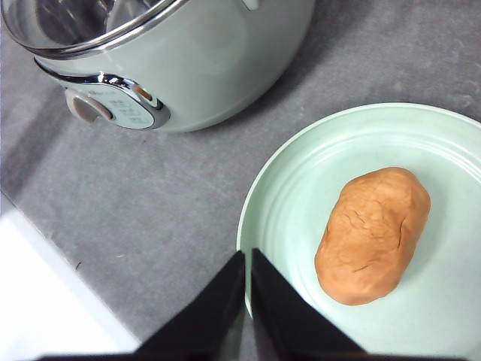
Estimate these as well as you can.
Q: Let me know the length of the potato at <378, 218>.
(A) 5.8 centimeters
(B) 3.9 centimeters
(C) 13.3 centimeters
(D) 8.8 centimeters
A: D
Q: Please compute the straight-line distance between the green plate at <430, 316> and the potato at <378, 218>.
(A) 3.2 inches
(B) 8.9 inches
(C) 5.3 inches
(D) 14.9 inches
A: A
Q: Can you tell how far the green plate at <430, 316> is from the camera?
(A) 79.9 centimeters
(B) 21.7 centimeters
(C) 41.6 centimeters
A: B
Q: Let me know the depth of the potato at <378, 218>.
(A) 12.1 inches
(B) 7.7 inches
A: B
